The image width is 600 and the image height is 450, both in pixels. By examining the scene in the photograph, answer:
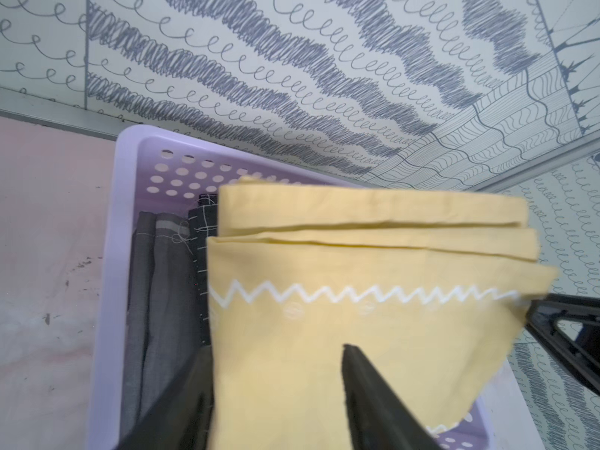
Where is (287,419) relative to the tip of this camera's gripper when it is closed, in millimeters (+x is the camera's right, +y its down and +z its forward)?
(2, 48, 40)

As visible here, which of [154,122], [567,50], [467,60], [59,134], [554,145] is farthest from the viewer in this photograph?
[554,145]

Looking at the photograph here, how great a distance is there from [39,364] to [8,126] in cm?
15.7

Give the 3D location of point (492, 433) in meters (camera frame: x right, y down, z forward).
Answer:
(0.189, 0.193, 0.273)

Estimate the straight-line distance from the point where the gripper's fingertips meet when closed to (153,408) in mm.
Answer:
44

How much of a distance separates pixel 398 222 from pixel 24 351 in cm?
22.6

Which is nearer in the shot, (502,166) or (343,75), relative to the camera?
(343,75)

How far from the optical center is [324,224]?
0.410 ft

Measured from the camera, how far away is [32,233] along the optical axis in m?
0.154

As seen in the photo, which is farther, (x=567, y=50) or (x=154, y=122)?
(x=567, y=50)

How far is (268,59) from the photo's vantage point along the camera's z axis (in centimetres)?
21.7

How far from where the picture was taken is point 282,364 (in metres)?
0.128

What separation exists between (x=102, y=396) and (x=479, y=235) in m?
0.208

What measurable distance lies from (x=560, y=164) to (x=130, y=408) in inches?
31.12

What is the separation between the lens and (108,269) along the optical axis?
11.1 cm

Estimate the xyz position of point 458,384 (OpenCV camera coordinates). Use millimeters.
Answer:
(118, 112, 204)

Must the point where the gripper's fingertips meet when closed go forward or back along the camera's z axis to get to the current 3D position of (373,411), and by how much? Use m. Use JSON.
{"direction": "back", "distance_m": 0.025}

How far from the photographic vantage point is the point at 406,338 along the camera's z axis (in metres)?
0.163

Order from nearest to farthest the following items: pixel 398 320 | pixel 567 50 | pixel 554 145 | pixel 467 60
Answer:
pixel 398 320
pixel 467 60
pixel 567 50
pixel 554 145

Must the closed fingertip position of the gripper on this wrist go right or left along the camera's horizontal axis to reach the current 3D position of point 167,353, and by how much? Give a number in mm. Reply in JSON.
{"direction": "left", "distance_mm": 78}

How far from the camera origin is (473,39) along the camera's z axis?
0.844 ft

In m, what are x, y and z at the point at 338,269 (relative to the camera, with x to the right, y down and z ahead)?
(0.019, 0.020, 0.129)

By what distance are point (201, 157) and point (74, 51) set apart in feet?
0.394

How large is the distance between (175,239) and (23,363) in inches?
4.16

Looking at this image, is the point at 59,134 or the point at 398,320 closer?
the point at 398,320

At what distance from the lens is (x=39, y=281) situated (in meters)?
0.149

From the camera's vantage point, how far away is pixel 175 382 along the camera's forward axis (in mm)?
73
